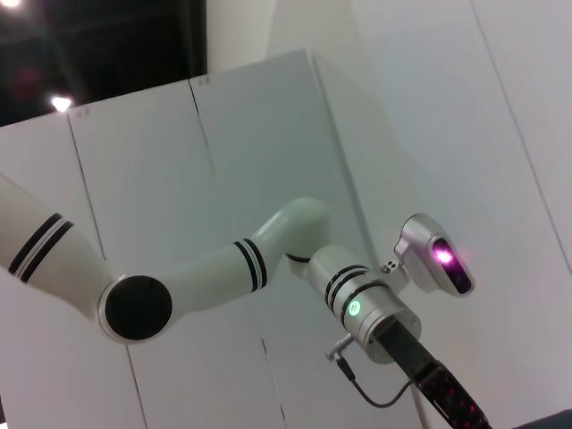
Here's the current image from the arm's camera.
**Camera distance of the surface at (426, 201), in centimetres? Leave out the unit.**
114.2

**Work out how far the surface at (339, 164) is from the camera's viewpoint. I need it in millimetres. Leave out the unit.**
1729

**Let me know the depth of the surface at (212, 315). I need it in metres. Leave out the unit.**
1.633

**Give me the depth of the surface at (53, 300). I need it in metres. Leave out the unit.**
1.603

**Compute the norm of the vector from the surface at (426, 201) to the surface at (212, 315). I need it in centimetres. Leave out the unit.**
79.0

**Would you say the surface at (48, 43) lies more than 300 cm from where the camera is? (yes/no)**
yes

